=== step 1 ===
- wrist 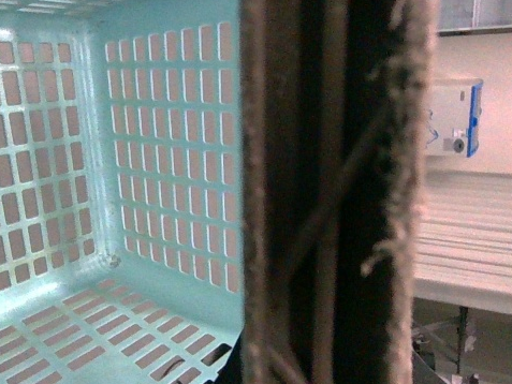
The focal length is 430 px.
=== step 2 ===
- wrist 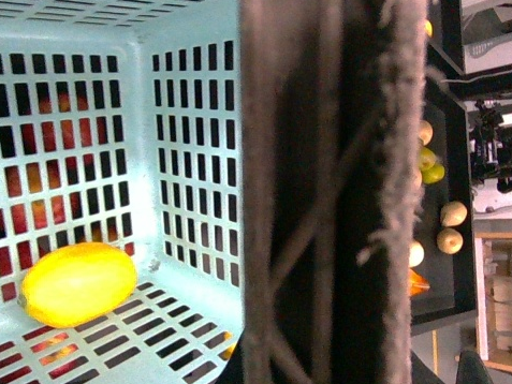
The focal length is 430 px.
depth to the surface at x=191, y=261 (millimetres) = 356
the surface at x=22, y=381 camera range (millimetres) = 268
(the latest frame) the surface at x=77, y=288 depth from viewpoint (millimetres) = 300
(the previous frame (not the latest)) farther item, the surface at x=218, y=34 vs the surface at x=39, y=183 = surface at x=39, y=183
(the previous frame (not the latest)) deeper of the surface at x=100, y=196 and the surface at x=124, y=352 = surface at x=100, y=196
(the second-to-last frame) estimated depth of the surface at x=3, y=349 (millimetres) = 290
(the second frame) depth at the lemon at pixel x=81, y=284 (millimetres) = 301
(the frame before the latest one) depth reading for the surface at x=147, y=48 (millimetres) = 293
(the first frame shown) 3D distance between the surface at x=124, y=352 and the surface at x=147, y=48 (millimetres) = 207
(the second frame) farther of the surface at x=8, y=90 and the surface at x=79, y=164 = surface at x=79, y=164
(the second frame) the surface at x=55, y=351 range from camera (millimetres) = 292
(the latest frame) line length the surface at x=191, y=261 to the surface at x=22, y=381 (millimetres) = 140
